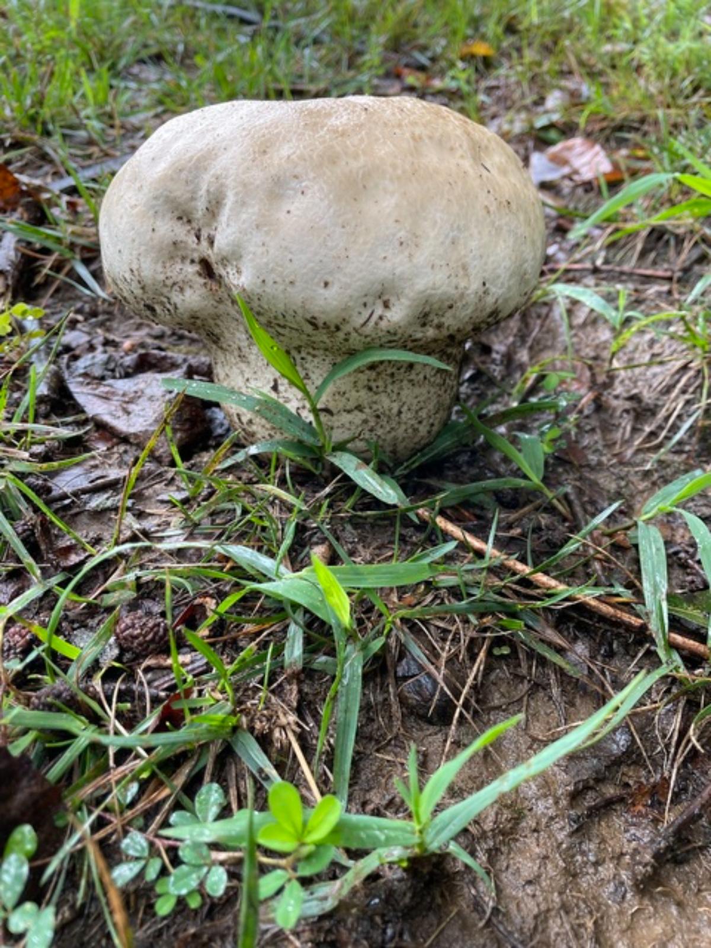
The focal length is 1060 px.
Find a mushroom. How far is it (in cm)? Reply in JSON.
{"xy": [327, 247], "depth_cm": 24.7}
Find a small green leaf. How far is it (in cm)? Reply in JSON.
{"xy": [654, 584], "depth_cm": 26.6}
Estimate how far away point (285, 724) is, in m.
0.24
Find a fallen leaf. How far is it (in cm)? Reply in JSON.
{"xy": [571, 162], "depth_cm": 45.8}
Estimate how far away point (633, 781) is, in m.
0.25
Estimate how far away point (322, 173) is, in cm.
24.8
